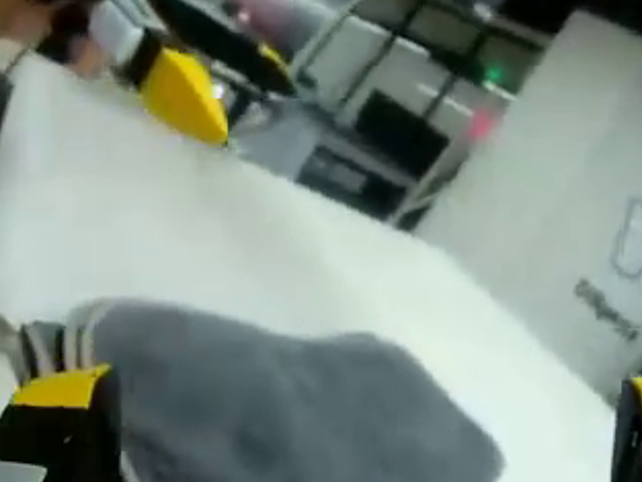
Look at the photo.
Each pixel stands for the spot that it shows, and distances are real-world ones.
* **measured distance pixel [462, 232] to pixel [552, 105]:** 1.12 metres
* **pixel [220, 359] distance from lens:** 0.26 metres
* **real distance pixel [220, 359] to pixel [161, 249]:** 0.13 metres
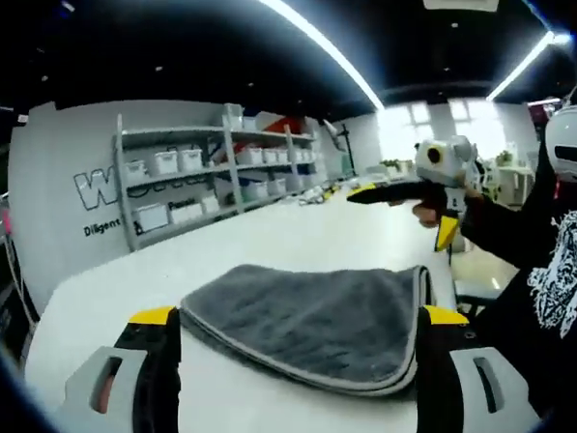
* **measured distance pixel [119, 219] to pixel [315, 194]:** 2.49 metres
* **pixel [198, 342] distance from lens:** 0.21 metres
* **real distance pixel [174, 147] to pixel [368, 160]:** 5.04 metres
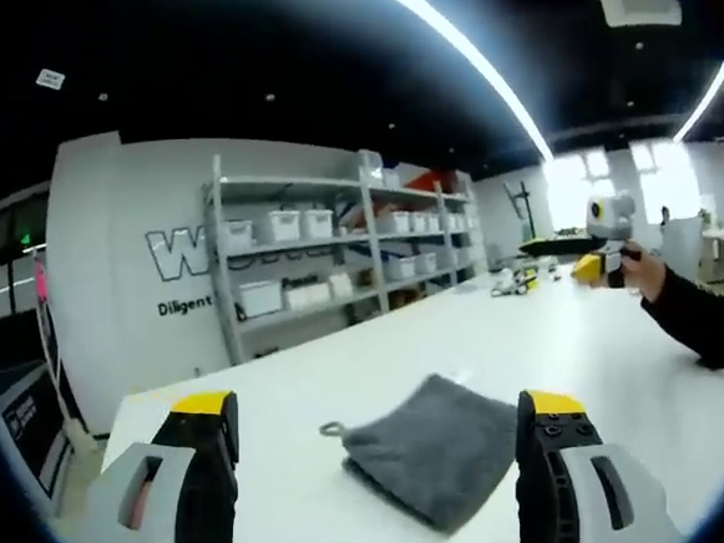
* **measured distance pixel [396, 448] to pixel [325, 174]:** 3.51 metres
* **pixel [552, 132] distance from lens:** 3.55 metres
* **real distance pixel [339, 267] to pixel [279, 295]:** 0.90 metres
